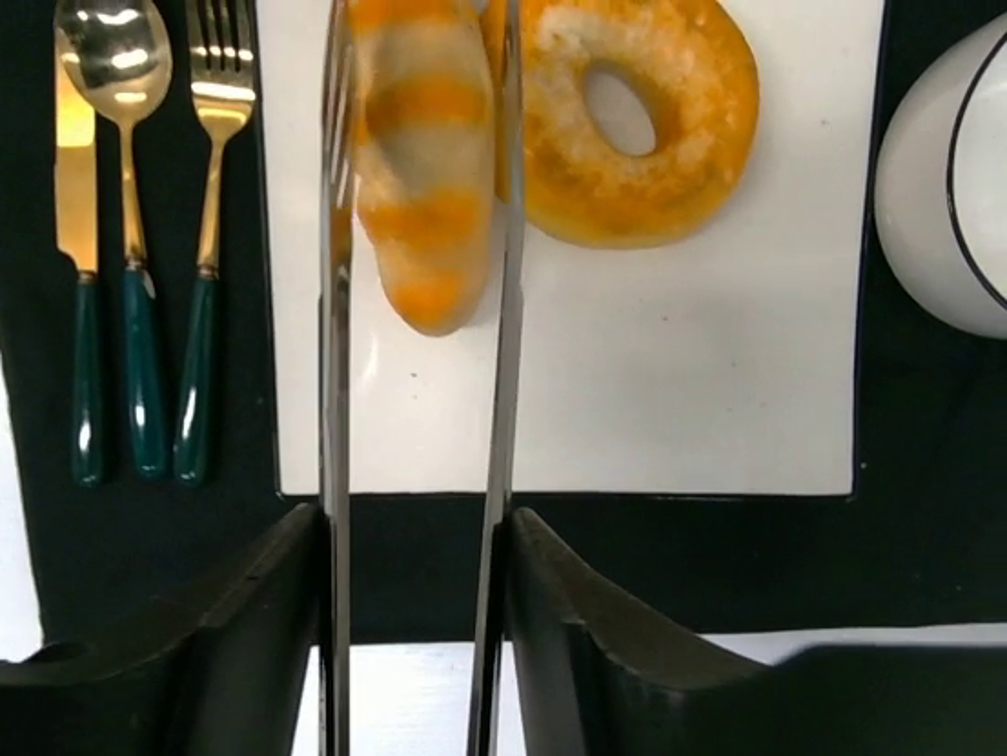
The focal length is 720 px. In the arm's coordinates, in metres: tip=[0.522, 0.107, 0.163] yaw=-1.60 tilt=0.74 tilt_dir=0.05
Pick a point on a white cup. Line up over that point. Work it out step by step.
White cup: pixel (940, 190)
Where the gripper would land: (454, 441)
Gap right in the image: about 0.151 m
Gap up in the image: about 0.082 m
Image right, in the arm's axes = (cos(yaw), sin(yaw)) = (cos(-1.60), sin(-1.60)) = (-0.029, -1.000)
Image up, in the arm's axes = (-sin(yaw), cos(yaw)) = (1.000, -0.029)
Move = gap right * image right + gap up * image up = 0.151 * (-0.029, -1.000) + 0.082 * (1.000, -0.029) = (0.078, -0.153) m
New position = tip + move = (0.522, 0.107) + (0.078, -0.153) = (0.600, -0.046) m
Length of the move = sqrt(0.078^2 + (-0.153)^2) = 0.172 m
Lined up already (within 0.02 m)? 0.172 >= 0.02, so no
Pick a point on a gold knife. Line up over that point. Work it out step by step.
Gold knife: pixel (73, 113)
Where the gripper would land: (454, 441)
Gap right in the image: about -0.144 m
Gap up in the image: about 0.123 m
Image right, in the arm's axes = (cos(yaw), sin(yaw)) = (cos(-1.60), sin(-1.60)) = (-0.029, -1.000)
Image up, in the arm's axes = (-sin(yaw), cos(yaw)) = (1.000, -0.029)
Move = gap right * image right + gap up * image up = -0.144 * (-0.029, -1.000) + 0.123 * (1.000, -0.029) = (0.127, 0.140) m
New position = tip + move = (0.522, 0.107) + (0.127, 0.140) = (0.649, 0.247) m
Length of the move = sqrt(0.127^2 + 0.140^2) = 0.189 m
Lined up already (within 0.02 m)? 0.189 >= 0.02, so no
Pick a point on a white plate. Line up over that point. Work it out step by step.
White plate: pixel (689, 365)
Where the gripper would land: (454, 441)
Gap right in the image: about 0.085 m
Gap up in the image: about 0.029 m
Image right, in the arm's axes = (cos(yaw), sin(yaw)) = (cos(-1.60), sin(-1.60)) = (-0.029, -1.000)
Image up, in the arm's axes = (-sin(yaw), cos(yaw)) = (1.000, -0.029)
Move = gap right * image right + gap up * image up = 0.085 * (-0.029, -1.000) + 0.029 * (1.000, -0.029) = (0.027, -0.086) m
New position = tip + move = (0.522, 0.107) + (0.027, -0.086) = (0.549, 0.021) m
Length of the move = sqrt(0.027^2 + (-0.086)^2) = 0.090 m
Lined up already (within 0.02 m)? 0.090 >= 0.02, so no
